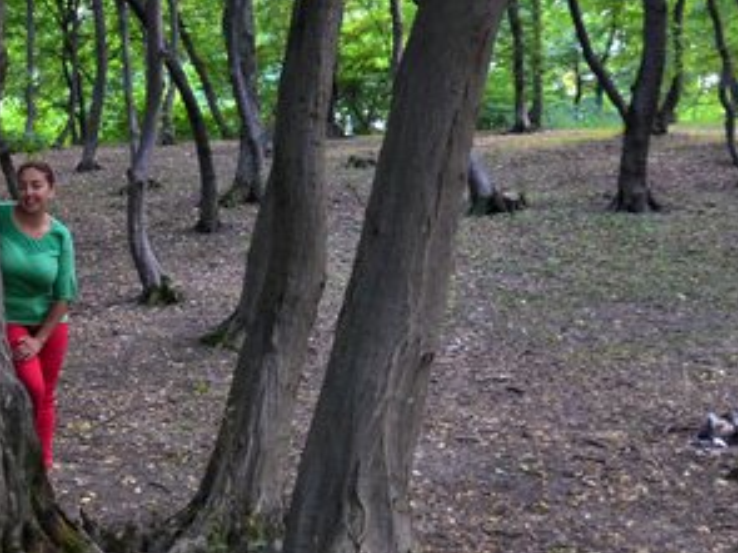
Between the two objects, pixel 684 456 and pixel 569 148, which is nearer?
pixel 684 456

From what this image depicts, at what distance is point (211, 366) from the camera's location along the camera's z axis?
996cm

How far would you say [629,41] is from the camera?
2914 cm

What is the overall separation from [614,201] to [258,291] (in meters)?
11.3

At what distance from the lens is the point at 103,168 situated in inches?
864

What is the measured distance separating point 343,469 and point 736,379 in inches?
254

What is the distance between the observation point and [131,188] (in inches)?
472

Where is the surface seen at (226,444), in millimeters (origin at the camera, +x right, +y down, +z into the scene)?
(-650, 754, 5259)

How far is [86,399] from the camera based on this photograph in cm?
914

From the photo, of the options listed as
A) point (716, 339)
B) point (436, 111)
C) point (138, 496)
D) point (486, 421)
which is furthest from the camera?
point (716, 339)

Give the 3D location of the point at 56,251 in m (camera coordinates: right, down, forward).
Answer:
(-1.52, -0.12, 5.54)

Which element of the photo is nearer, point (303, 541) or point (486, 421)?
point (303, 541)

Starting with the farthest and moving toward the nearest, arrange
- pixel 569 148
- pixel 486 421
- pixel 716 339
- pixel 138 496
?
pixel 569 148, pixel 716 339, pixel 486 421, pixel 138 496

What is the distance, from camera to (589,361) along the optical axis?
1028 cm

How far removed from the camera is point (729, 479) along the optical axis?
24.4ft

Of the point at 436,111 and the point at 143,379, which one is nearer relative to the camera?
the point at 436,111

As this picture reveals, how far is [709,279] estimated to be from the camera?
12.7 m

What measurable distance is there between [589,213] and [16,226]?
11.0 m

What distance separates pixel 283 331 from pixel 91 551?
1.28m

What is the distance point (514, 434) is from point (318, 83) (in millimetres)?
4001

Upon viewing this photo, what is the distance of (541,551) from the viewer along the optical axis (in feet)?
19.9

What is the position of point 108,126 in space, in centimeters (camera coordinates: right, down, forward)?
(-763, -440, 3358)

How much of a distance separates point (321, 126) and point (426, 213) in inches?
56.9
